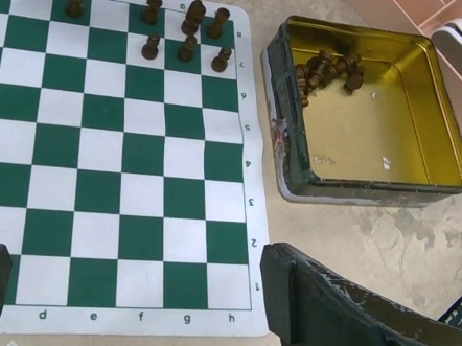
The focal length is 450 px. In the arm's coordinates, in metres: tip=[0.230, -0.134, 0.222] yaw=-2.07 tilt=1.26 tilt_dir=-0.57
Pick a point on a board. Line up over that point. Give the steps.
Board: at (61, 147)
Spot straight below the gripper: (92, 323)
Offset right in the image ≈ -0.036 m
Offset up in the image ≈ 0.139 m
Image right, in the arm's axes = (cos(yaw), sin(yaw)) = (cos(-2.07), sin(-2.07)) = (-0.479, -0.878)
Image up, in the arm's axes = (-sin(yaw), cos(yaw)) = (0.878, -0.479)
Move = offset right * image right + offset up * image up = -0.036 * (-0.479, -0.878) + 0.139 * (0.878, -0.479) = (0.139, -0.035) m
New position = tip + move = (0.230, -0.134) + (0.139, -0.035) = (0.369, -0.169) m
Distance to move = sqrt(0.139^2 + (-0.035)^2) = 0.143 m
Already lined up (within 0.02 m)? 0.143 >= 0.02, so no
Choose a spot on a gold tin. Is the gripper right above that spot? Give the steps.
Gold tin: at (368, 144)
Spot straight below the gripper: (92, 323)
Offset right in the image ≈ 0.267 m
Offset up in the image ≈ 0.180 m
Image right, in the arm's axes = (cos(yaw), sin(yaw)) = (cos(-2.07), sin(-2.07)) = (-0.479, -0.878)
Image up, in the arm's axes = (-sin(yaw), cos(yaw)) = (0.878, -0.479)
Move = offset right * image right + offset up * image up = 0.267 * (-0.479, -0.878) + 0.180 * (0.878, -0.479) = (0.030, -0.321) m
New position = tip + move = (0.230, -0.134) + (0.030, -0.321) = (0.260, -0.455) m
Distance to move = sqrt(0.030^2 + (-0.321)^2) = 0.322 m
Lined up (within 0.02 m)? 0.322 >= 0.02, so no
